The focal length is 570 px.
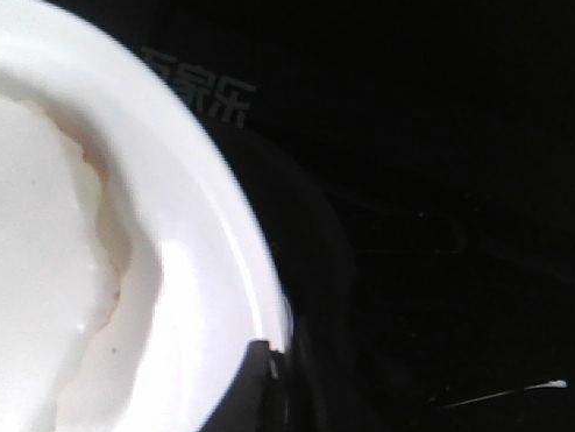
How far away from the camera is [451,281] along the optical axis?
17.9 centimetres

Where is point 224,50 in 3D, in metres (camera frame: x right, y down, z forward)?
(-0.022, -0.056, 0.196)

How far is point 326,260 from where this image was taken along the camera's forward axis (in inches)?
7.24

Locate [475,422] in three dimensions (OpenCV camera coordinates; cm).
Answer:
(5.7, 6.3, 17.5)

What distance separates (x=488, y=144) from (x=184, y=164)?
3.99 inches

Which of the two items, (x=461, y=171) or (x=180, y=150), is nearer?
(x=180, y=150)

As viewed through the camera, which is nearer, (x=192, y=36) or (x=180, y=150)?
(x=180, y=150)

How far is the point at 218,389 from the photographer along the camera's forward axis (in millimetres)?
126

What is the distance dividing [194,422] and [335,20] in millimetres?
130

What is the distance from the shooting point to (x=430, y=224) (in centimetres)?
18.1

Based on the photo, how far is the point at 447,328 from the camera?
0.178m

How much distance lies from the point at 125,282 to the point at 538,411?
12.6 centimetres

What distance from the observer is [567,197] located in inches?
6.84

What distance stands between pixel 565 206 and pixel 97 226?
134 millimetres

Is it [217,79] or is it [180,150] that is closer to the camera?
[180,150]

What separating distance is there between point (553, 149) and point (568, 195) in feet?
0.047

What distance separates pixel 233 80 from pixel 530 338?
0.408 ft

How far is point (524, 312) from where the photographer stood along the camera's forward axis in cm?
17.5

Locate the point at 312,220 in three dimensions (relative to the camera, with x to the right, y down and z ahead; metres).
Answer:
(0.008, 0.002, 0.185)

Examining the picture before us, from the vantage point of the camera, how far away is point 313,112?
18.9 centimetres

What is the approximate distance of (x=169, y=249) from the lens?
0.428 feet
